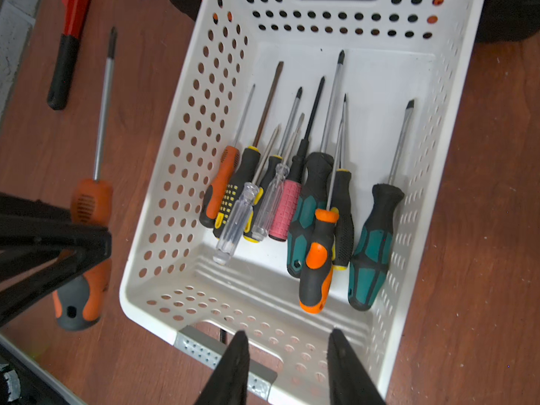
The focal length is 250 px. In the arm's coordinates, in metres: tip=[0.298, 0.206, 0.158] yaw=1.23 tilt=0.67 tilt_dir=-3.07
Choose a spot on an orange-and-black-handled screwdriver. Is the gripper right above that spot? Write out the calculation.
Orange-and-black-handled screwdriver: pixel (78, 299)
Going straight down, the gripper lands at: (328, 288)
Gap right in the picture ≈ -0.140 m
Gap up in the picture ≈ 0.003 m
Picture right, in the arm's axes = (cos(yaw), sin(yaw)) = (cos(1.23), sin(1.23)) = (0.334, 0.942)
Picture up, in the arm's axes = (-sin(yaw), cos(yaw)) = (-0.942, 0.334)
Move = gap right × picture right + gap up × picture up = -0.140 × (0.334, 0.942) + 0.003 × (-0.942, 0.334) = (-0.050, -0.131) m
Target = tip + move = (0.298, 0.206) + (-0.050, -0.131) = (0.248, 0.075) m
Length of the move = √((-0.050)² + (-0.131)²) = 0.140 m
Lined up (within 0.02 m)? 0.140 ≥ 0.02, so no
